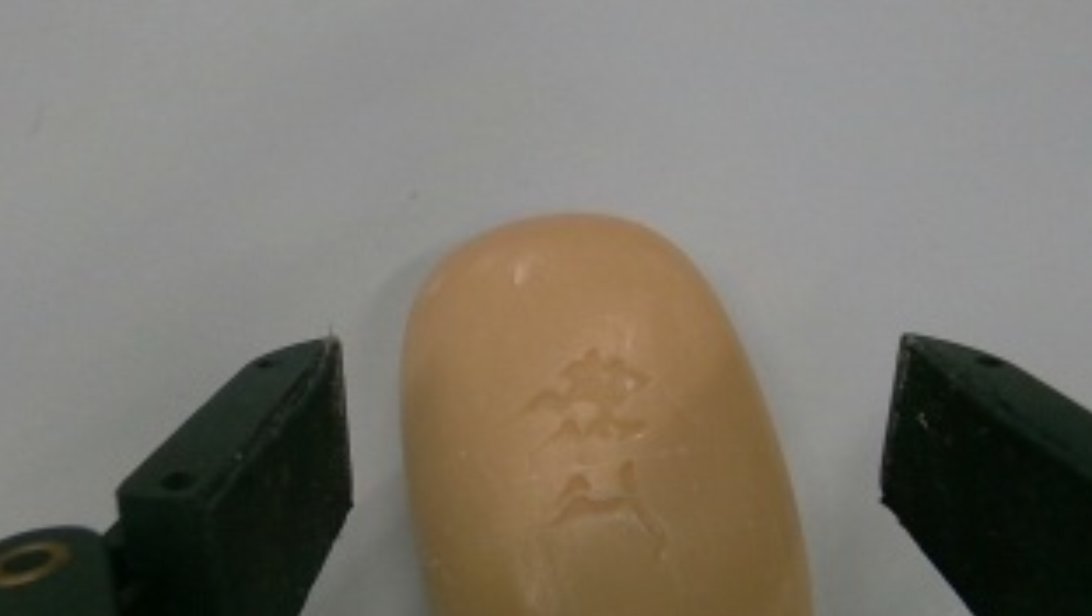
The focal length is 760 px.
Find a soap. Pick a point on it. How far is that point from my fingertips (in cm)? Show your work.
Where the fingertips would meet: at (604, 390), depth ≈ 11.4 cm
Soap: at (603, 505), depth ≈ 10.4 cm
Ahead = object depth - fingertip depth = 10.4 - 11.4 = -1.0 cm
Right of the fingertips ≈ -0.1 cm
Down from the fingertips ≈ 1.5 cm
Straight-line distance = √(ahead² + right² + down²) = √((-1.0)² + (-0.1)² + 1.5²) = 1.8 cm
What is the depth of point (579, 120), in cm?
16.0
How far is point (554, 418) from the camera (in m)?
0.109
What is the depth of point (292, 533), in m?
0.080
